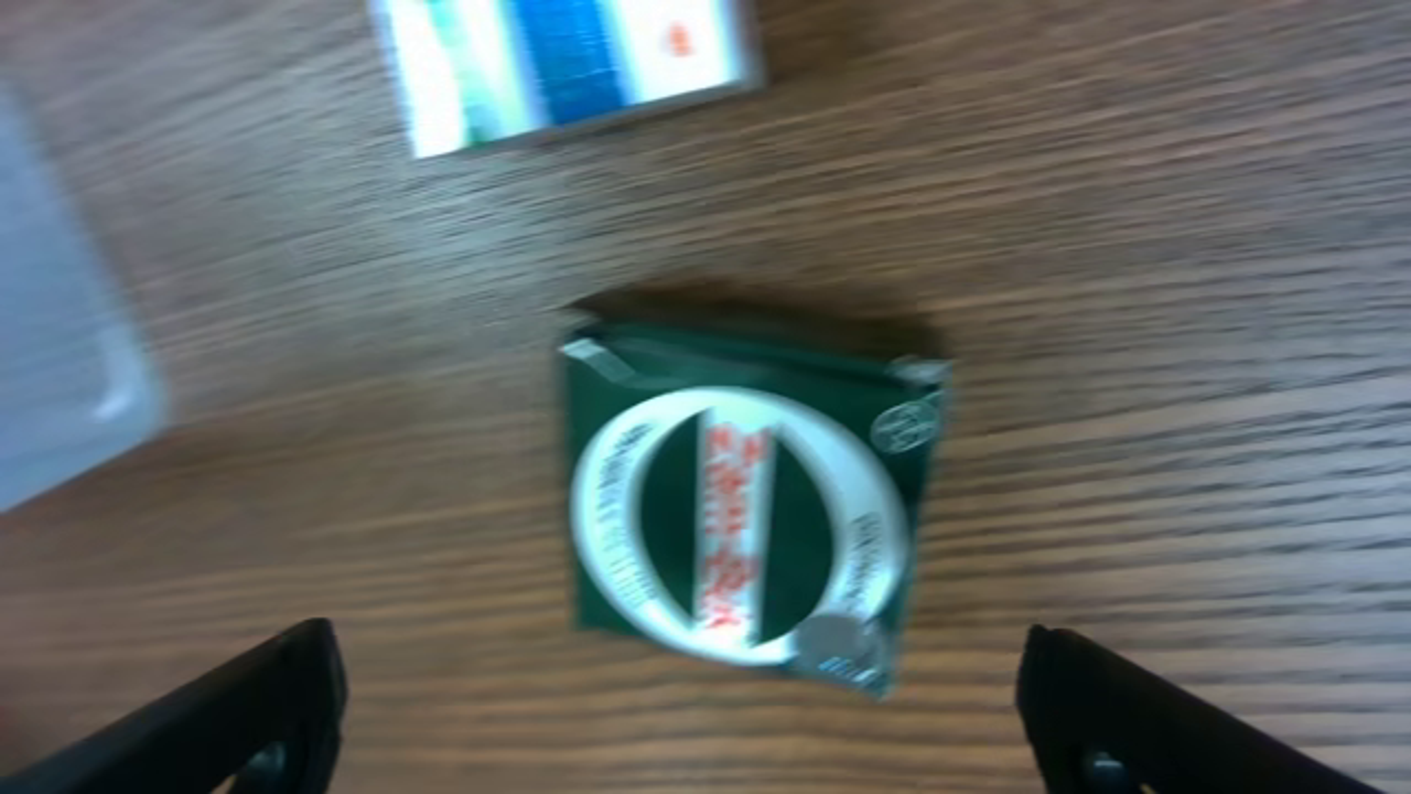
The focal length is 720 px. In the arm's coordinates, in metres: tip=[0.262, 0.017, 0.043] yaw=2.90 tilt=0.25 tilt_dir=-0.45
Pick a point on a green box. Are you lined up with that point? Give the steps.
Green box: at (750, 512)
Spot straight below the gripper: (739, 542)
Error right in the picture ≈ 0.002 m
Error up in the picture ≈ 0.006 m
Picture right, in the arm's axes = (cos(yaw), sin(yaw)) = (cos(2.90), sin(2.90)) = (-0.971, 0.239)
Picture up, in the arm's axes = (-sin(yaw), cos(yaw)) = (-0.239, -0.971)
Move = error right × picture right + error up × picture up = 0.002 × (-0.971, 0.239) + 0.006 × (-0.239, -0.971) = (-0.003, -0.005) m
New position = tip + move = (0.262, 0.017) + (-0.003, -0.005) = (0.259, 0.012) m
Length of the move = √((-0.003)² + (-0.005)²) = 0.006 m
Lined up (within 0.02 m)? 0.006 < 0.02, so yes
